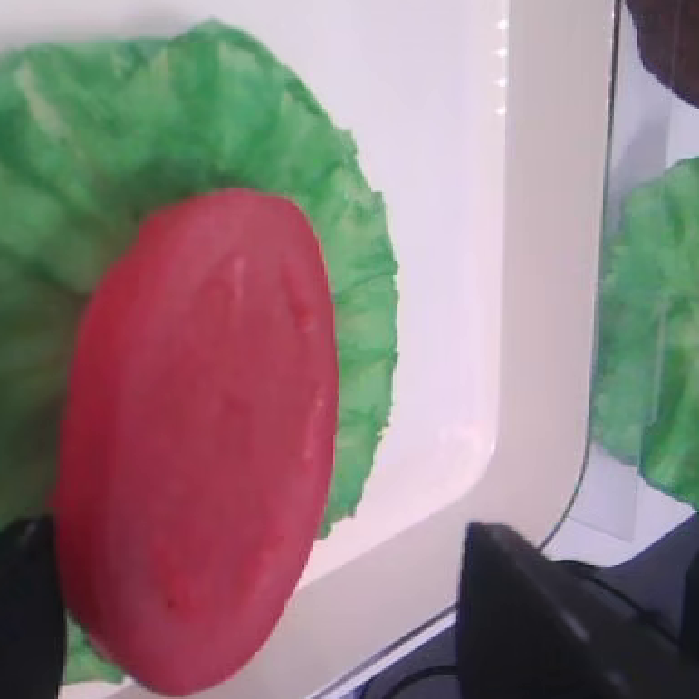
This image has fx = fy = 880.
What's the horizontal offset of the red tomato slice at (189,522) from the tool tip in this view? Tell me briefly. Answer: 1.0 cm to the left.
